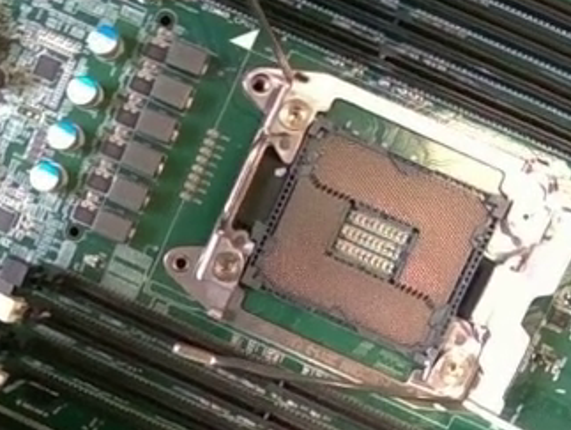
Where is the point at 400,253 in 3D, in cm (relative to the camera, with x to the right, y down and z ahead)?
(3.2, 1.1, 20.5)

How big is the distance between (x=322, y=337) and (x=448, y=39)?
90mm

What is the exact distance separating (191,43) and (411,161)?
2.79 inches

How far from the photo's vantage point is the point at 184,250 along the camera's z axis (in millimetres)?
200

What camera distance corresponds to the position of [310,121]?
0.650ft

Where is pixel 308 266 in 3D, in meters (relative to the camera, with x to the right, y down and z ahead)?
(0.006, 0.015, 0.202)

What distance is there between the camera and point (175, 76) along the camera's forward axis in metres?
0.200

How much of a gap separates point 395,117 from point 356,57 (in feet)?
0.066

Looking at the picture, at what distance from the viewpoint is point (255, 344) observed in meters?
0.203

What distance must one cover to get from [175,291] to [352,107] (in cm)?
7.3

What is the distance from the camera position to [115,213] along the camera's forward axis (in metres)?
0.195

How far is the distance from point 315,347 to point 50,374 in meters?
0.079

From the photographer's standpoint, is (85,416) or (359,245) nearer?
(85,416)

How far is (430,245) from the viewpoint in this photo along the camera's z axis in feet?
0.673

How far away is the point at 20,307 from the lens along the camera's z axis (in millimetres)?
183

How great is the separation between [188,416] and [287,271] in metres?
0.051

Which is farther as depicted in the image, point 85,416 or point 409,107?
point 409,107

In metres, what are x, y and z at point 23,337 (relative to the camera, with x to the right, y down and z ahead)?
(-0.074, 0.035, 0.189)

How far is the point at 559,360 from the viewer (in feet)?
0.686

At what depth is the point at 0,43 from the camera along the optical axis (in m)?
0.198
